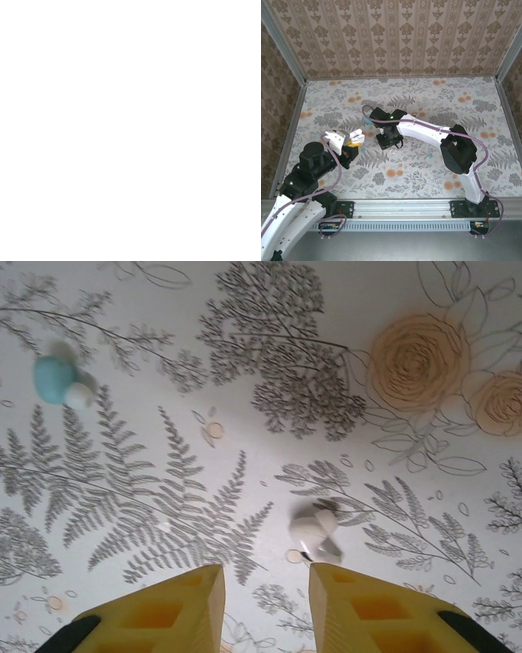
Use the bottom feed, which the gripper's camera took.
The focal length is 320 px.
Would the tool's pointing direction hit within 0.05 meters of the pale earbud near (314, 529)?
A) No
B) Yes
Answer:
B)
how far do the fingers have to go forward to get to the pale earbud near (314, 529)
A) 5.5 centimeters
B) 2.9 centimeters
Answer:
A)
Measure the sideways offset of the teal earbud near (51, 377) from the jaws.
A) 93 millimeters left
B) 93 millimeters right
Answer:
A)
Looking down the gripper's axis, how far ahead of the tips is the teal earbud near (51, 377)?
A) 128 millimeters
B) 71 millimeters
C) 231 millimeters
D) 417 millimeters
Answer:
B)
